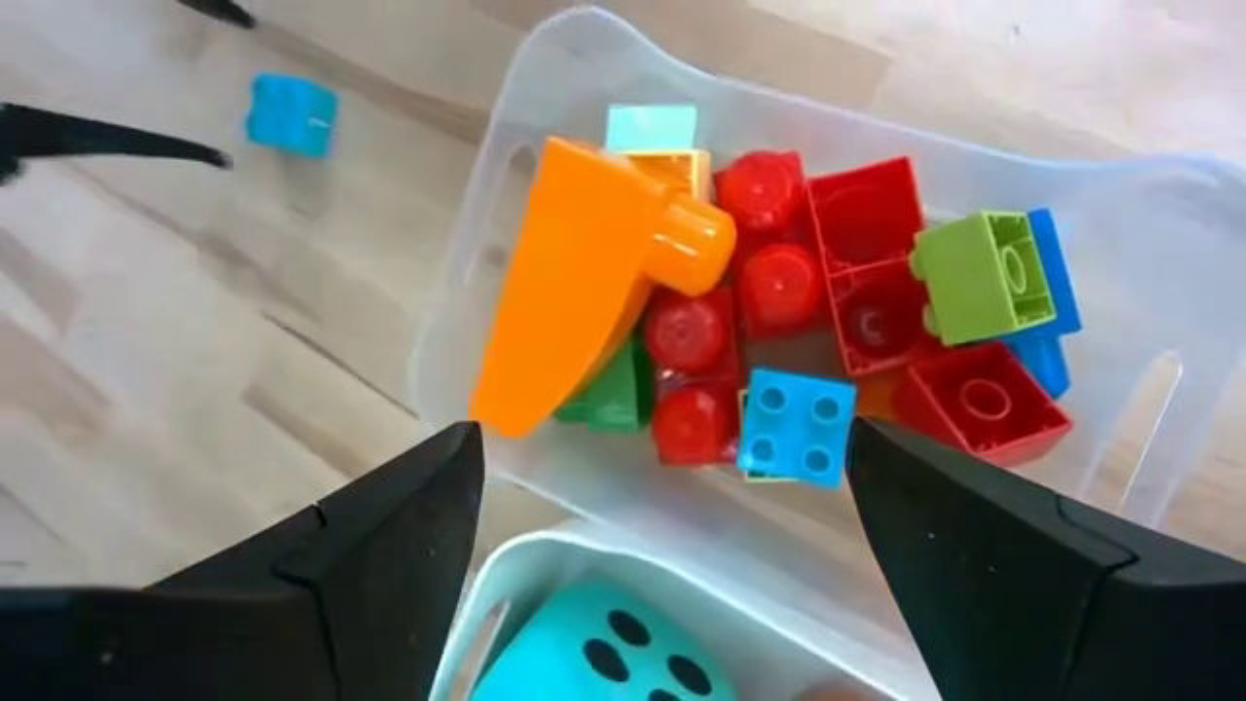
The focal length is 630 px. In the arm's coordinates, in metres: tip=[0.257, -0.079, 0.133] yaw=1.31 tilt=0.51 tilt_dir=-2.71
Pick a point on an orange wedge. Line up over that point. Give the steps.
Orange wedge: at (565, 273)
Spot straight below the gripper: (756, 416)
Error right in the image ~ -0.051 m
Error up in the image ~ 0.043 m
Image right, in the arm's axes = (cos(yaw), sin(yaw)) = (cos(1.31), sin(1.31)) = (0.258, 0.966)
Image up, in the arm's axes = (-sin(yaw), cos(yaw)) = (-0.966, 0.258)
Move = error right * image right + error up * image up = -0.051 * (0.258, 0.966) + 0.043 * (-0.966, 0.258) = (-0.055, -0.038) m
Target = tip + move = (0.257, -0.079) + (-0.055, -0.038) = (0.202, -0.117) m
Distance to move = sqrt((-0.055)**2 + (-0.038)**2) = 0.067 m
Lined up to begin with (within 0.02 m)? 0.067 >= 0.02, so no
